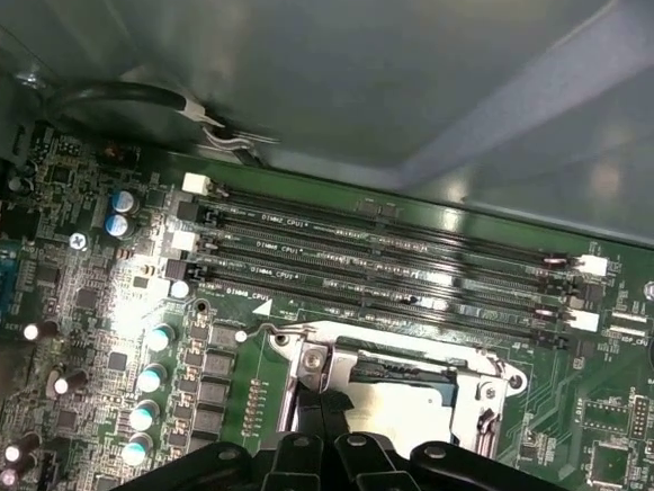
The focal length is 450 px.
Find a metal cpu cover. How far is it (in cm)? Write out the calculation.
Location: (463, 413)
Edges: (290, 374), (502, 413)
Size in the image = √((502 - 290)² + (413 - 374)²) = 216 px
Physical size ≈ 8.3 cm
Depth = focal length · physical size / size in the image = 450 · 8.3 / 216 = 17.3 cm
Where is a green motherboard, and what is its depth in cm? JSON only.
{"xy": [295, 249], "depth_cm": 17.1}
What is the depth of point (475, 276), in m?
0.175
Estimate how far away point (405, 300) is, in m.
0.173
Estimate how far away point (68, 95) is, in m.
0.110
